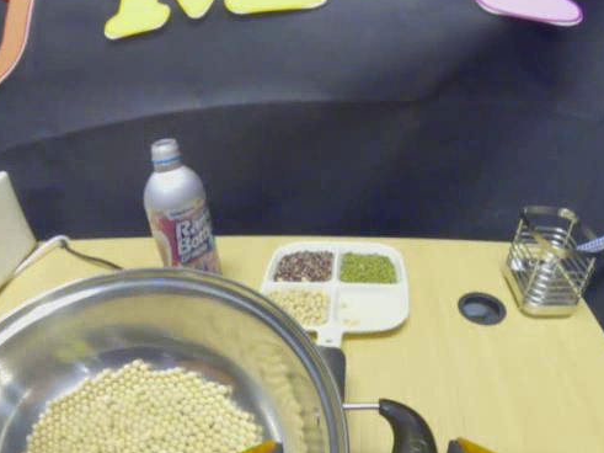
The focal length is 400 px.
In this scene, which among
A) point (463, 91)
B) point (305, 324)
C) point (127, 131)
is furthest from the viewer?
point (127, 131)

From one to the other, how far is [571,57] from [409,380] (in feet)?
1.885

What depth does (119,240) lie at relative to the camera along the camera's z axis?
592 mm

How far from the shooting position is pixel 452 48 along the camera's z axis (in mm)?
491

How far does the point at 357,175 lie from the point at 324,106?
0.133 m

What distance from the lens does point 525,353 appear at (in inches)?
12.27

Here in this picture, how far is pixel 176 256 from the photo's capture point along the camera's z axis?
1.303 ft

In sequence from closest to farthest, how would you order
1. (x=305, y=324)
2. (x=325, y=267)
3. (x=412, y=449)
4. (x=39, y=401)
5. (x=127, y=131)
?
(x=412, y=449)
(x=39, y=401)
(x=305, y=324)
(x=325, y=267)
(x=127, y=131)

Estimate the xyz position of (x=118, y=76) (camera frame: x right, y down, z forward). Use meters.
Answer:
(-0.305, -0.291, 0.562)

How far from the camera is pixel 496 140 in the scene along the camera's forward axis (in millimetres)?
547

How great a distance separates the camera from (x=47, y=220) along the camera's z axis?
27.21 inches

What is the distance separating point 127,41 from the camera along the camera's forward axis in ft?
1.754

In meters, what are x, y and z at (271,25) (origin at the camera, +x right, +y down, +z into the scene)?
(-0.057, -0.339, 0.514)

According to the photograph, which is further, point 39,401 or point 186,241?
point 186,241

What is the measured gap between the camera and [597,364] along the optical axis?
284mm

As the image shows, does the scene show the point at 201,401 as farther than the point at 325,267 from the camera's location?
No

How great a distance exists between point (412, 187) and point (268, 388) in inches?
18.31

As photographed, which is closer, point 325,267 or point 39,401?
point 39,401

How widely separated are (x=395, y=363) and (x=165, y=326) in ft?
0.649

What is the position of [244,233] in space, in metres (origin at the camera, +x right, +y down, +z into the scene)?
(-0.099, 0.011, 0.681)

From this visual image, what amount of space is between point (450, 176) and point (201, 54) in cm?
44.2

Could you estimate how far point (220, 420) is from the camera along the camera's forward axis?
0.226 metres

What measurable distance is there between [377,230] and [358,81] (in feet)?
0.907
